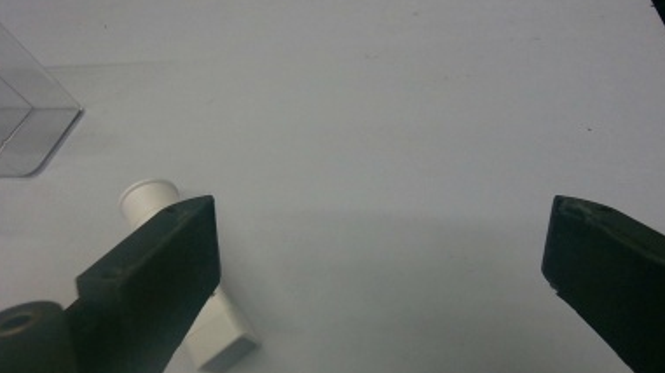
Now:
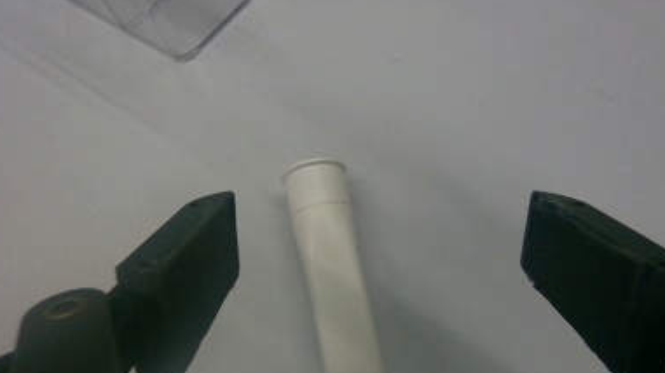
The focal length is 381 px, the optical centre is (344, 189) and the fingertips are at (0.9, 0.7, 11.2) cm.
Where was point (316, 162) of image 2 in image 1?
[146, 183]
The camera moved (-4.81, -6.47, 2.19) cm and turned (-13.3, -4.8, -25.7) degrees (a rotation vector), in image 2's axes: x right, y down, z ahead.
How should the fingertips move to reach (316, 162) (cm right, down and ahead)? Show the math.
Match in image 1: (146, 183)
Lens distortion: small
Corrected for the turn = (146, 183) rotated by (13.3, 4.8, 25.7) degrees = (216, 16)
Parallax in y = 16 - 162 = -146 px
Pixels from centre = 16 - 189 = -173 px
Depth = (focal length * move down - pixels from centre * move ahead) / parallax = (381 * (-6.47) - (-173) * 2.19) / (-146) = (-2465.07 - (-378.87)) / (-146) = -2086.2 / (-146) = 14.3 cm
Right of the camera = (x - centre x) * depth / focal length = (316 - 344) * 14.3 / 381 = -1.1 cm
Down from the camera = (y - centre y) * depth / focal length = (162 - 189) * 14.3 / 381 = -1.0 cm
Offset = (right, down, depth) - fingertips = (-1.1, -1.0, 14.3) - (0.9, 0.7, 11.2) = (-2.0, -1.7, 3.1) cm
Between the fingers? no
